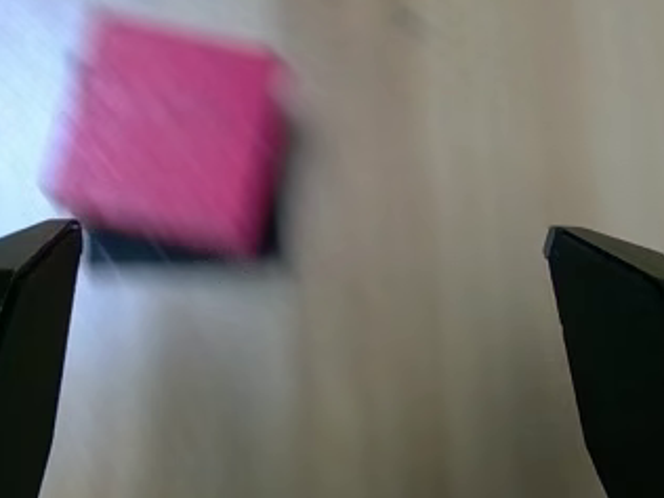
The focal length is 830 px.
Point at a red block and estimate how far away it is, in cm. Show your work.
Position in the image: (169, 154)
Endpoints: (150, 236), (195, 33)
Apparent size = sqrt((195 - 150)^2 + (236 - 33)^2) = 208 px
Real size ≈ 4.1 cm
Distance from the camera = focal length * real size / apparent size = 830 * 4.1 / 208 = 16.4 cm
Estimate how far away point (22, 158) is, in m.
0.201
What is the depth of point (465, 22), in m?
0.207
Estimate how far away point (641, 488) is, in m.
0.099
